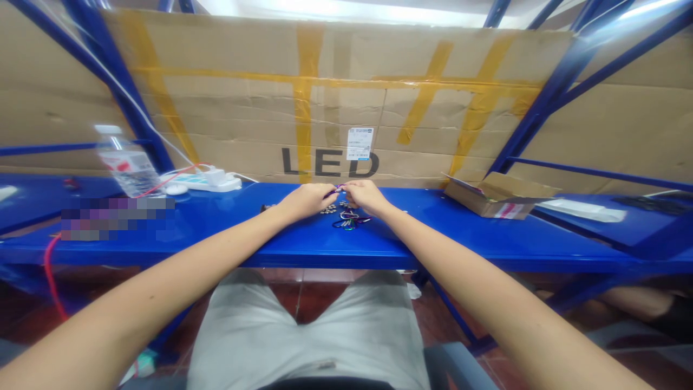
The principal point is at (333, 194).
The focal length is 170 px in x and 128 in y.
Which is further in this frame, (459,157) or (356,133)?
(459,157)

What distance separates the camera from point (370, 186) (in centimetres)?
33.9

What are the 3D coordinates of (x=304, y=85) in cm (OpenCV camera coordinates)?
(-7.6, -38.6, 45.4)

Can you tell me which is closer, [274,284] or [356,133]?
[356,133]

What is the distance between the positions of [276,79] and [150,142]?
45.0 cm

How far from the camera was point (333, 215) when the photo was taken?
40.3 cm

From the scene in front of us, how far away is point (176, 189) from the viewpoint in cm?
48.6

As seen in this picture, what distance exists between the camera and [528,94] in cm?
46.9

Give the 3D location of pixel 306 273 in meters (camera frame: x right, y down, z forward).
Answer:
(-0.168, 0.667, 1.107)

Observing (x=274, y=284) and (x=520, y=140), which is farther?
(x=274, y=284)

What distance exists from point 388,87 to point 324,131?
0.222m

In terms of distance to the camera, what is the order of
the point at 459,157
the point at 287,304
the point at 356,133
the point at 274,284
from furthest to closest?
the point at 274,284
the point at 287,304
the point at 459,157
the point at 356,133

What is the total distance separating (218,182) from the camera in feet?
1.639

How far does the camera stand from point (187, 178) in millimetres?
547

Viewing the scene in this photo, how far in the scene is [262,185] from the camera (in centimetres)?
62.2

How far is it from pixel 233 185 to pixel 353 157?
1.335ft

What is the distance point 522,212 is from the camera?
43.2 cm

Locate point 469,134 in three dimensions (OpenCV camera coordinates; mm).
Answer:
(425, -251, 530)

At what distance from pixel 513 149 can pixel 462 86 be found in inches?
12.43

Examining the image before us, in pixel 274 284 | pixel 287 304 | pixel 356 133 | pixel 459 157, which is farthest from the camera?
pixel 274 284

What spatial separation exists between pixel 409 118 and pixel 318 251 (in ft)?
1.750

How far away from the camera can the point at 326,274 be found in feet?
3.636

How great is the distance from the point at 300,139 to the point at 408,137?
34.0cm
